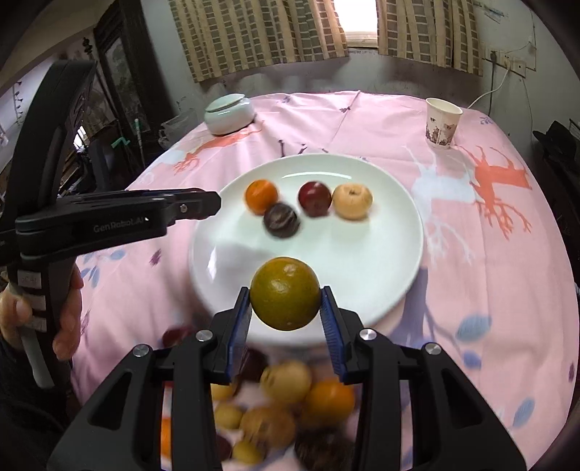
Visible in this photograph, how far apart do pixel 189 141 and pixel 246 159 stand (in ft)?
0.890

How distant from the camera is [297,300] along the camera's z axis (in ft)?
0.342

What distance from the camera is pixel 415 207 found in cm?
20.8

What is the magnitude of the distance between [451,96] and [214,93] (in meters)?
1.369

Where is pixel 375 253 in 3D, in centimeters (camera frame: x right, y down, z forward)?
(9.1, 1.7, 21.7)

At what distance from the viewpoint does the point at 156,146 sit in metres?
1.377

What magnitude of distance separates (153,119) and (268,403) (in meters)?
1.816

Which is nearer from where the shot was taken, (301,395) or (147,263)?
(301,395)

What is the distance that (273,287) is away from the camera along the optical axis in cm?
10.7

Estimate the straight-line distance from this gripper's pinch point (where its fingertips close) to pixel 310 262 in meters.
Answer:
0.104

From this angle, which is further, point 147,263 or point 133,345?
point 147,263

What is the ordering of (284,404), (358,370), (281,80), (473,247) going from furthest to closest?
(281,80) → (473,247) → (284,404) → (358,370)

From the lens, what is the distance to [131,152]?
1.452 m

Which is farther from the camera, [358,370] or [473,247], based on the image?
[473,247]

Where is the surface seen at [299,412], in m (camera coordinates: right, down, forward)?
(0.009, 0.132, 0.129)

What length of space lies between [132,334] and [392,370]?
29.1 cm

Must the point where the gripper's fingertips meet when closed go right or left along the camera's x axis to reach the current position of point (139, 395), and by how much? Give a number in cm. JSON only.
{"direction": "left", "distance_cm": 4.2}

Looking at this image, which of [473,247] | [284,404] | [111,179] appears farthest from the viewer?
[111,179]

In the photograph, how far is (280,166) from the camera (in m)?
0.312

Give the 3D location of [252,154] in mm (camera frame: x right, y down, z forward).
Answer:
(-68, -162, 413)

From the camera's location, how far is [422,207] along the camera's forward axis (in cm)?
24.4

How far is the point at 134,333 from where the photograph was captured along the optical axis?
0.703 ft

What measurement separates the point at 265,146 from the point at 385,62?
84.6 cm

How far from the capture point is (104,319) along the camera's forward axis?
0.232 m

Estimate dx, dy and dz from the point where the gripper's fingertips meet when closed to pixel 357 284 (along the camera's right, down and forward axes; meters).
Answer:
(0.065, 0.008, 0.072)

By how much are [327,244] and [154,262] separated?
246mm

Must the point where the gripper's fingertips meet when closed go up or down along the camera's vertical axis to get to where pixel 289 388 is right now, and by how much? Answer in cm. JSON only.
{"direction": "down", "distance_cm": 7.2}
